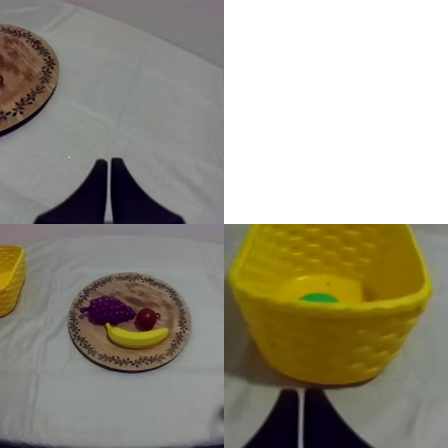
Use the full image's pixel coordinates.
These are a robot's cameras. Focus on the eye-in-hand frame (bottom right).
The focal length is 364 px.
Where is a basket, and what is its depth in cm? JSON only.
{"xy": [331, 316], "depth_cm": 29.1}
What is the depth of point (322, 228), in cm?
48.6
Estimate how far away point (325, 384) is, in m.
0.37
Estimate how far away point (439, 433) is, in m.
0.32
